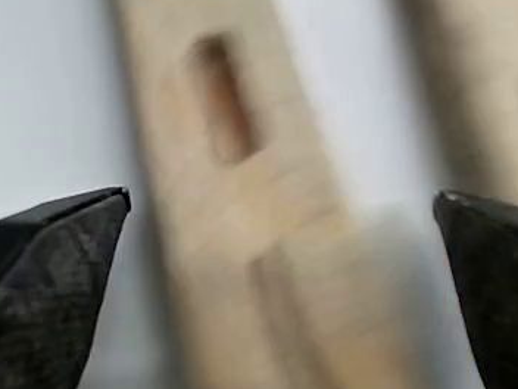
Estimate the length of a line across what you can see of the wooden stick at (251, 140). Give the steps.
True size ~ 3.8 cm
Edges: (149, 172), (314, 122)
Size in pixels = sqrt((314 - 149)**2 + (172 - 122)**2) = 172 px
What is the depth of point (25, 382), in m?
0.06
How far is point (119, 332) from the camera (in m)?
0.10
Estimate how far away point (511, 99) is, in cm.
10.2
